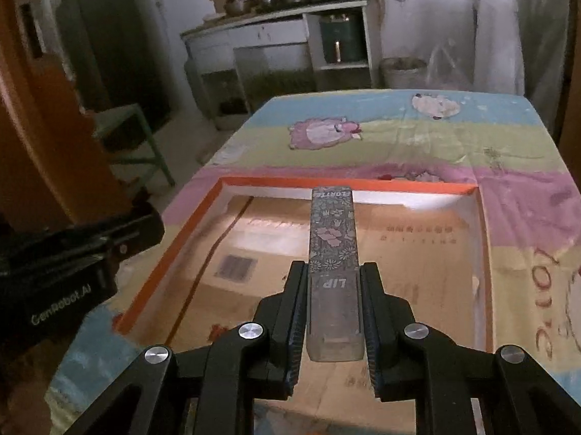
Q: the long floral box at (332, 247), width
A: 1.9 cm
